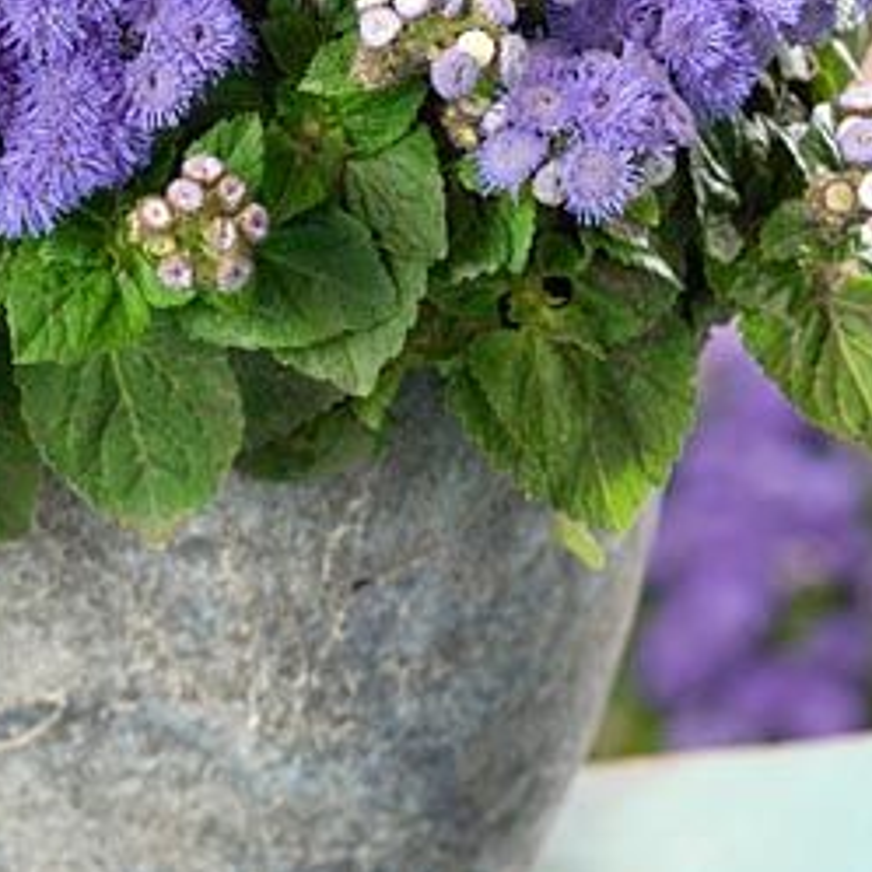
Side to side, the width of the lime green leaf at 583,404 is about 4.3 cm.
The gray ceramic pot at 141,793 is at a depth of 100.0 cm.
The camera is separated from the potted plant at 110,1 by 92.6 cm.
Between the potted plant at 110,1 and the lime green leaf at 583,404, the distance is 11.8 cm.
